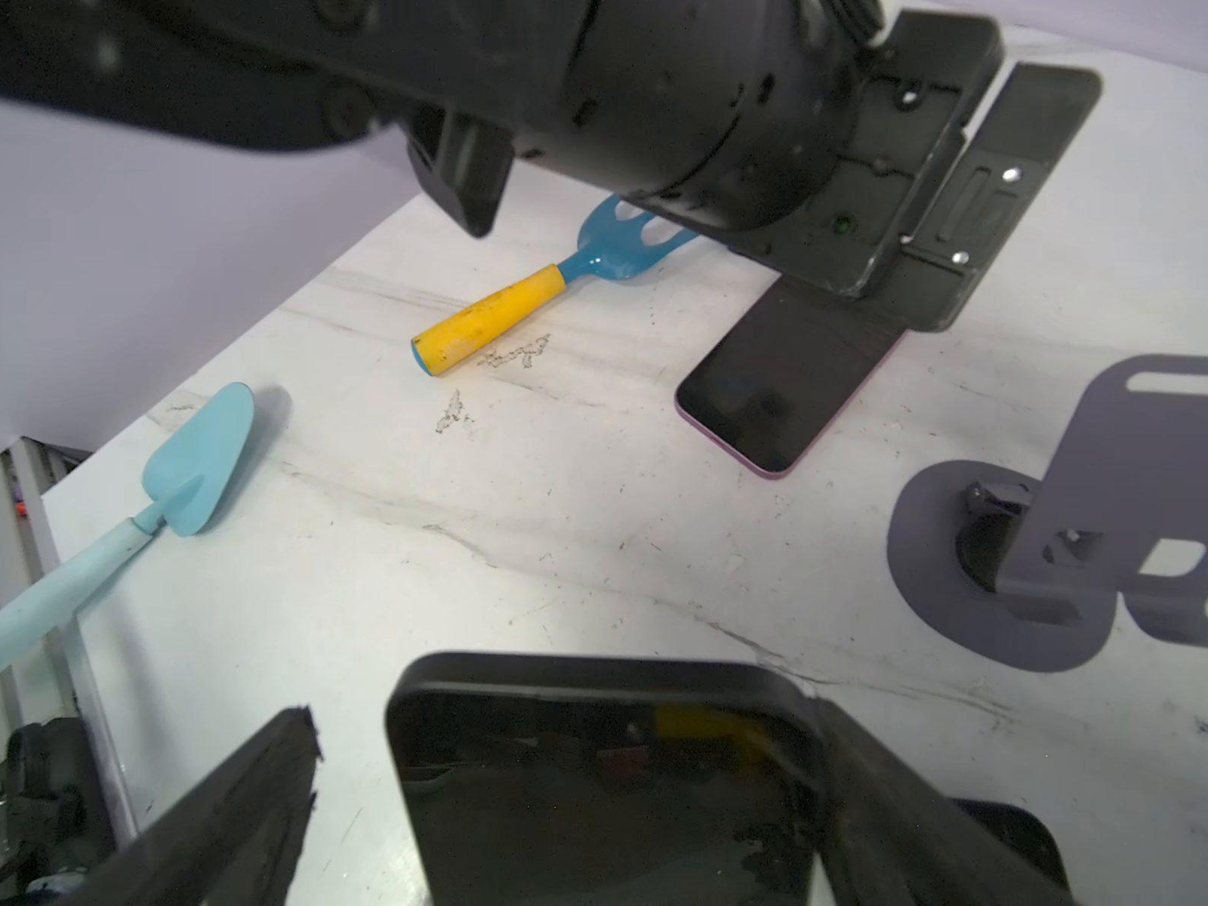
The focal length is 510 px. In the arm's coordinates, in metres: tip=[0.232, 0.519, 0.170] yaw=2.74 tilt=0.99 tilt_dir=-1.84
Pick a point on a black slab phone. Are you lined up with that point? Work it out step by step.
Black slab phone: pixel (602, 799)
Going straight down, the gripper lands at: (553, 732)
Offset right in the image ≈ 0.010 m
Offset up in the image ≈ -0.010 m
Image right, in the arm's axes = (cos(yaw), sin(yaw)) = (cos(2.74), sin(2.74)) = (-0.920, 0.391)
Image up, in the arm's axes = (-sin(yaw), cos(yaw)) = (-0.391, -0.920)
Move = offset right × image right + offset up × image up = 0.010 × (-0.920, 0.391) + (-0.010) × (-0.391, -0.920) = (-0.005, 0.013) m
New position = tip + move = (0.232, 0.519) + (-0.005, 0.013) = (0.227, 0.532) m
Length of the move = √((-0.005)² + 0.013²) = 0.014 m
Lined up (within 0.02 m)? 0.014 < 0.02, so yes
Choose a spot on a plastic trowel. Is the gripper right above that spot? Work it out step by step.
Plastic trowel: pixel (152, 516)
Going straight down, the gripper lands at: (553, 732)
Offset right in the image ≈ -0.272 m
Offset up in the image ≈ 0.109 m
Image right, in the arm's axes = (cos(yaw), sin(yaw)) = (cos(2.74), sin(2.74)) = (-0.920, 0.391)
Image up, in the arm's axes = (-sin(yaw), cos(yaw)) = (-0.391, -0.920)
Move = offset right × image right + offset up × image up = -0.272 × (-0.920, 0.391) + 0.109 × (-0.391, -0.920) = (0.208, -0.207) m
New position = tip + move = (0.232, 0.519) + (0.208, -0.207) = (0.440, 0.312) m
Length of the move = √(0.208² + (-0.207)²) = 0.293 m
Lined up (within 0.02 m)? 0.293 ≥ 0.02, so no
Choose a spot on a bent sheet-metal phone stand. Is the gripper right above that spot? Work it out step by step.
Bent sheet-metal phone stand: pixel (1129, 503)
Going straight down, the gripper lands at: (553, 732)
Offset right in the image ≈ 0.164 m
Offset up in the image ≈ 0.059 m
Image right, in the arm's axes = (cos(yaw), sin(yaw)) = (cos(2.74), sin(2.74)) = (-0.920, 0.391)
Image up, in the arm's axes = (-sin(yaw), cos(yaw)) = (-0.391, -0.920)
Move = offset right × image right + offset up × image up = 0.164 × (-0.920, 0.391) + 0.059 × (-0.391, -0.920) = (-0.174, 0.010) m
New position = tip + move = (0.232, 0.519) + (-0.174, 0.010) = (0.058, 0.529) m
Length of the move = √((-0.174)² + 0.010²) = 0.174 m
Lined up (within 0.02 m)? 0.174 ≥ 0.02, so no
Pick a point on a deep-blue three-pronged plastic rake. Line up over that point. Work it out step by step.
Deep-blue three-pronged plastic rake: pixel (500, 310)
Going straight down, the gripper lands at: (553, 732)
Offset right in the image ≈ -0.057 m
Offset up in the image ≈ 0.215 m
Image right, in the arm's axes = (cos(yaw), sin(yaw)) = (cos(2.74), sin(2.74)) = (-0.920, 0.391)
Image up, in the arm's axes = (-sin(yaw), cos(yaw)) = (-0.391, -0.920)
Move = offset right × image right + offset up × image up = -0.057 × (-0.920, 0.391) + 0.215 × (-0.391, -0.920) = (-0.032, -0.220) m
New position = tip + move = (0.232, 0.519) + (-0.032, -0.220) = (0.200, 0.299) m
Length of the move = √((-0.032)² + (-0.220)²) = 0.222 m
Lined up before the move (within 0.02 m)? 0.222 ≥ 0.02, so no
